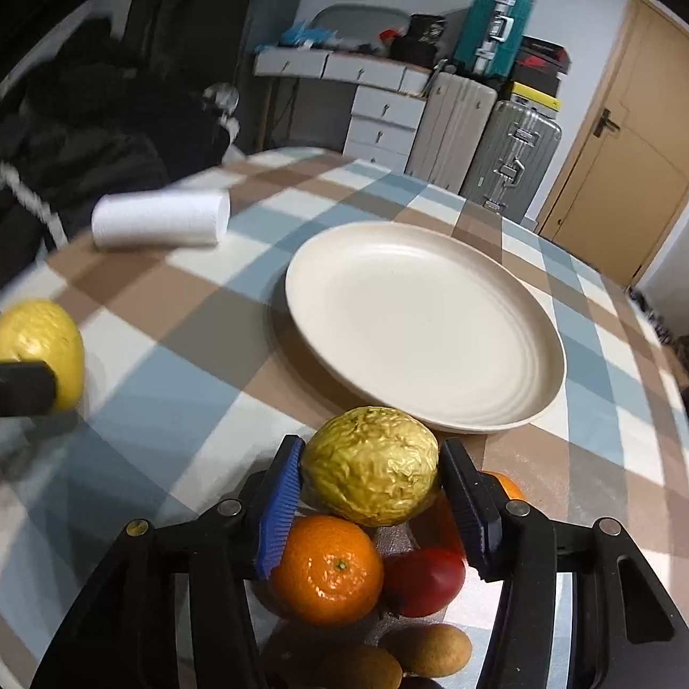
If the column index for the yellow fruit at <370, 462> were accidentally copied from the white paper roll, would it be too large or too small, with columns numbered left to right?
=> too small
Along the camera's left-right direction, which way would the white paper roll have to move to get closer to the small red tomato at <423, 580>: left or right?
=> right
Reading the photo as a north-up map, which of the small red tomato at <423, 580> or the white paper roll would you reach first when walking in from its northern edge?
=> the white paper roll
Would a stick that only spans the distance from the camera to the small red tomato at <423, 580> be long enough to touch the white paper roll from the camera?
=> no
